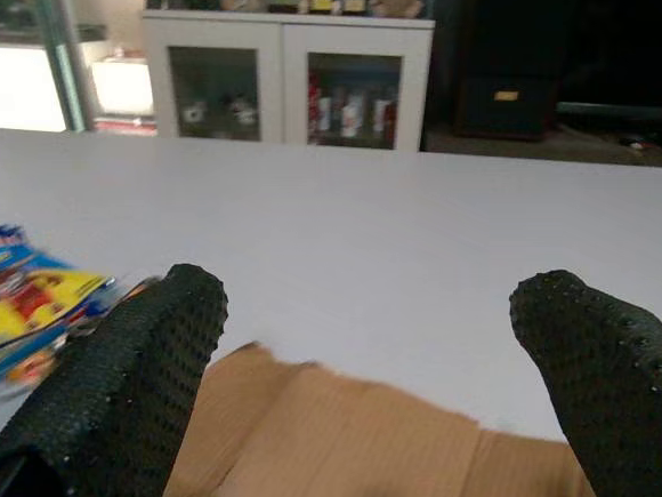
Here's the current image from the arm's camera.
[INFO] pixel (256, 43) camera depth: 104.2 centimeters
[INFO] pixel (64, 271) z-depth: 33.1 centimeters
[INFO] real distance pixel (570, 383) to pixel (64, 271): 34.1 centimeters
[INFO] camera range to pixel (167, 328): 7.5 centimeters
